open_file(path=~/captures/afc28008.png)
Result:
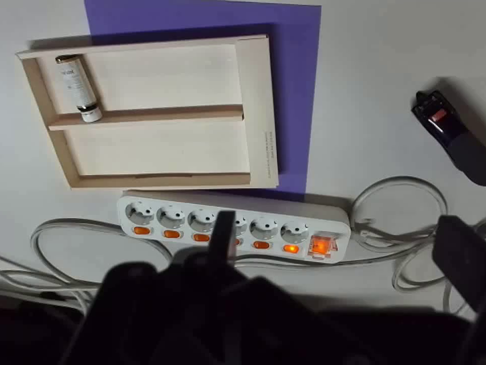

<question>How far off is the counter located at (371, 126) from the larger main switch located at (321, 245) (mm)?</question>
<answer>173 mm.</answer>
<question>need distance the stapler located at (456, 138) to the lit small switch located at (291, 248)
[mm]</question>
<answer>248 mm.</answer>
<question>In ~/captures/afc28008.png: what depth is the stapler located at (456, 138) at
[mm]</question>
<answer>408 mm.</answer>
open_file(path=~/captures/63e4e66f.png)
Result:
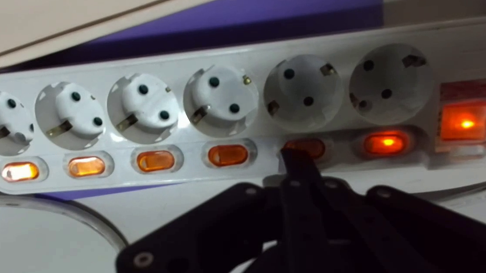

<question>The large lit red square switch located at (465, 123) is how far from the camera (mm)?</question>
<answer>160 mm.</answer>
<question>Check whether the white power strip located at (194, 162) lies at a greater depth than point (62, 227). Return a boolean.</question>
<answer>False</answer>
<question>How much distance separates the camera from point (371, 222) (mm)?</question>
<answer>97 mm.</answer>
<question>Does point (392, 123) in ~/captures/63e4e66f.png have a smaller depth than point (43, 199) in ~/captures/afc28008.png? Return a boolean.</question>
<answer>True</answer>
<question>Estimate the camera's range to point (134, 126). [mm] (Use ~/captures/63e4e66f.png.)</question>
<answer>180 mm.</answer>
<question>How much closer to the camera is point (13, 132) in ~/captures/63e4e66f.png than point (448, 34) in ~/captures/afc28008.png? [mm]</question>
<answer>196 mm.</answer>
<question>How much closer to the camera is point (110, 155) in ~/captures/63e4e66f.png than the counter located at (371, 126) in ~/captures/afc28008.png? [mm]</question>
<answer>273 mm.</answer>
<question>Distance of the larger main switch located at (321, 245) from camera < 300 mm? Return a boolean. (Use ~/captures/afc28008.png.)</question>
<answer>False</answer>
